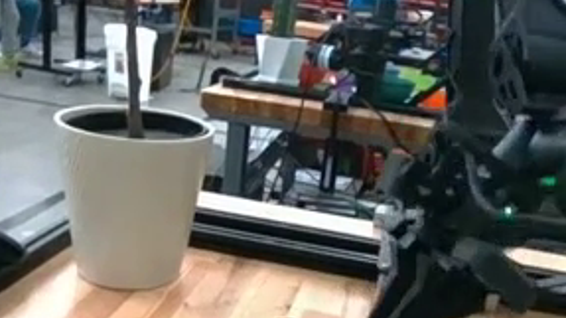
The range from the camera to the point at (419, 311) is 17.8 in.
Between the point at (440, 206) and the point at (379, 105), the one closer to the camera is the point at (440, 206).
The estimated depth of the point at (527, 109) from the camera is 17.7 in.
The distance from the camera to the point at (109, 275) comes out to 22.0 in.
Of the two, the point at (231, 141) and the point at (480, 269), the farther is the point at (231, 141).
